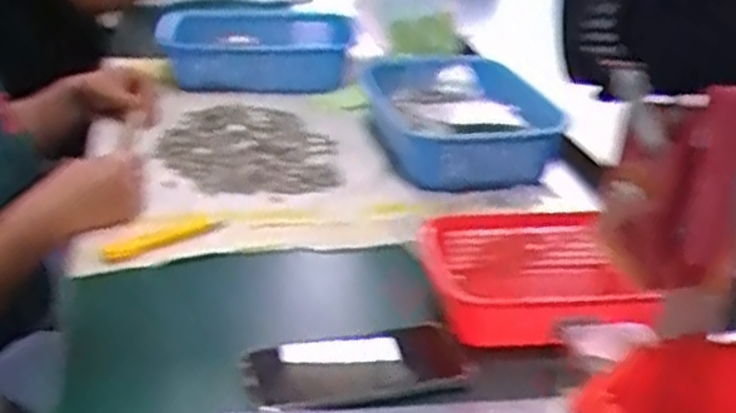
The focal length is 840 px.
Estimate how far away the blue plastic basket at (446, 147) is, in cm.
102.9
